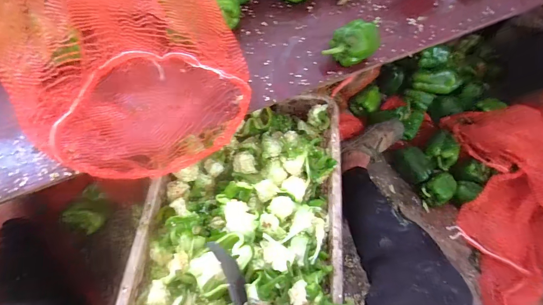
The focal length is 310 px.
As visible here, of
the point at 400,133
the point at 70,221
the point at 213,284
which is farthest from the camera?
the point at 400,133

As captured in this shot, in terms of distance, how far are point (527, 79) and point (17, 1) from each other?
4.607 ft

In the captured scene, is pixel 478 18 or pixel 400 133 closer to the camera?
pixel 478 18

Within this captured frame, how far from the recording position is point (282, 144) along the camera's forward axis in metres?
0.636

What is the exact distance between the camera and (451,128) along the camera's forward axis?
2.985 feet

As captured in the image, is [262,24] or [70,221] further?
[70,221]

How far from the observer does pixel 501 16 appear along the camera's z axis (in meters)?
0.765

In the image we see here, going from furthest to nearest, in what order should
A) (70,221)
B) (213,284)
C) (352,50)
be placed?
(70,221)
(352,50)
(213,284)

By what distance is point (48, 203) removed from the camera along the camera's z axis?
764mm

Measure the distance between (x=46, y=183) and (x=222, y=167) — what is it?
0.297 meters

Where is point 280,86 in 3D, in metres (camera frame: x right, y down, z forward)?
(0.019, -0.132, 0.613)

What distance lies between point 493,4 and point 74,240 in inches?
47.45

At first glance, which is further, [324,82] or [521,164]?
[521,164]

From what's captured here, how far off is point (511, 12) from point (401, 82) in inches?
12.48

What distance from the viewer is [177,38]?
581 mm

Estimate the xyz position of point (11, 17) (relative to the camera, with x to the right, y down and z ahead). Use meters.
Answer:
(-0.441, -0.228, 0.524)

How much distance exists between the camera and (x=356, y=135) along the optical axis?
885 mm

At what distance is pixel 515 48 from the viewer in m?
1.058

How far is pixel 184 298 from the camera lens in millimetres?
496

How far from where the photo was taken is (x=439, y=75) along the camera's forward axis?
95.2 cm

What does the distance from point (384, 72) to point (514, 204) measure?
0.529 m

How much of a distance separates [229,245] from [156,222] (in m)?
0.167

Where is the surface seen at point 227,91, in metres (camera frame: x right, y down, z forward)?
(-0.085, -0.118, 0.594)
